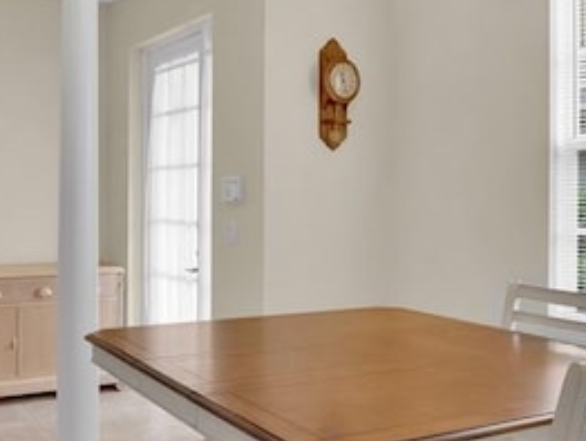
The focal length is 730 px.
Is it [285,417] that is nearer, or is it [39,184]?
[285,417]

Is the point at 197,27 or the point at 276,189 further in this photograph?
the point at 197,27

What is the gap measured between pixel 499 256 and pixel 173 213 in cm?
197

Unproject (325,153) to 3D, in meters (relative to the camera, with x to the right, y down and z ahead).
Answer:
(0.14, -0.33, 3.68)

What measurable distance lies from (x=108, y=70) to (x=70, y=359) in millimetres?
2616

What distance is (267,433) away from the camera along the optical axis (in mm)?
1355

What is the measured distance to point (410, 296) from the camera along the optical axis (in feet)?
12.5

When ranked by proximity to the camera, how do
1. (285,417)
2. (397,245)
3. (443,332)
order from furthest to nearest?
(397,245), (443,332), (285,417)

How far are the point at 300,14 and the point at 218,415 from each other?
2520mm

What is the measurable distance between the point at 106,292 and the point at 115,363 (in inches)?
105

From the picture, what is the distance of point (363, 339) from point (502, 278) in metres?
1.38

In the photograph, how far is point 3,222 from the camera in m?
4.54

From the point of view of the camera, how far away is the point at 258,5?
3514 millimetres

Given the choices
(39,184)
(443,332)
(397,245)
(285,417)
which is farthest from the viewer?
(39,184)

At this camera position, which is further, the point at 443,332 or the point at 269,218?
the point at 269,218

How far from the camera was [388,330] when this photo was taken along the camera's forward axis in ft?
7.82

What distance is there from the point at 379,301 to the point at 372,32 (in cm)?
137

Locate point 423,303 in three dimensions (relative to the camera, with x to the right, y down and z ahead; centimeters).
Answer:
(60, 39, 375)

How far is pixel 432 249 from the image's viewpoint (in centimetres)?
372

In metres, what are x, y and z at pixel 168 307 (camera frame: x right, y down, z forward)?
(-0.80, 0.55, 4.58)

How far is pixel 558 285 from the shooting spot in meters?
3.24

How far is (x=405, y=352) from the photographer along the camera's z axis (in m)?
2.08

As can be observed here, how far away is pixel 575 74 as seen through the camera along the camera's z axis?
10.5ft
